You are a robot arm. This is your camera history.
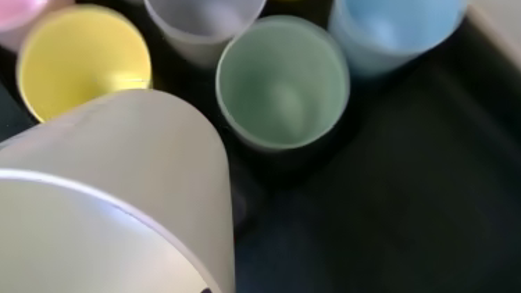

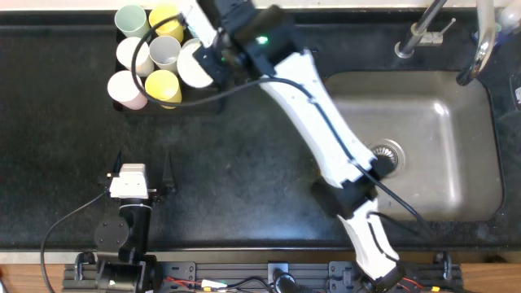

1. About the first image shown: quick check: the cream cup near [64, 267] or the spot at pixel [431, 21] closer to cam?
the cream cup near [64, 267]
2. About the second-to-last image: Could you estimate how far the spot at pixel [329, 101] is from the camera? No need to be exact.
around 27 centimeters
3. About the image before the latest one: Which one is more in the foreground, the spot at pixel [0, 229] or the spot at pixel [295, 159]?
the spot at pixel [0, 229]
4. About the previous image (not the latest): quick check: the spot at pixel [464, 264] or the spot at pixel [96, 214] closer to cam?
the spot at pixel [96, 214]
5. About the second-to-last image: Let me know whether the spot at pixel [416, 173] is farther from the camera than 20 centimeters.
yep
